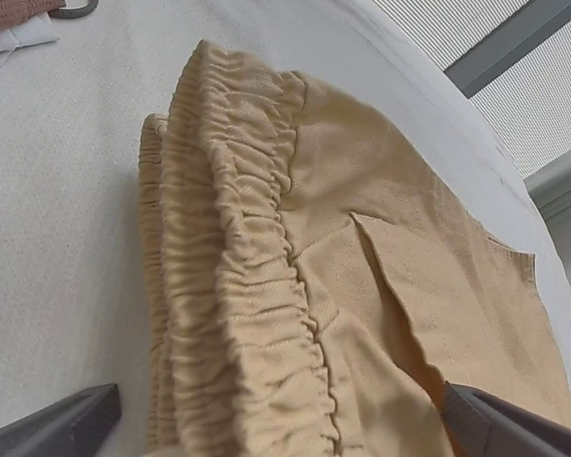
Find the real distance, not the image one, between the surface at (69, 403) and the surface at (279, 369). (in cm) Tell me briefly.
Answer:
roughly 4.9 cm
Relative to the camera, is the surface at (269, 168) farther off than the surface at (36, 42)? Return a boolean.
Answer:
false
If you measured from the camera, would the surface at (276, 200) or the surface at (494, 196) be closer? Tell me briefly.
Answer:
The surface at (276, 200), by the look of it.
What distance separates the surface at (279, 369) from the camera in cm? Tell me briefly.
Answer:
6.5 cm or so.
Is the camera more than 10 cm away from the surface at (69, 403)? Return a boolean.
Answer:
false
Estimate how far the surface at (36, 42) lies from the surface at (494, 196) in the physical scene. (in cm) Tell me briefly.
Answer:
About 61.4 cm apart.
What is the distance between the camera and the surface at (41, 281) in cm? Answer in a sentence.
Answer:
It's roughly 8.0 cm from the lens.
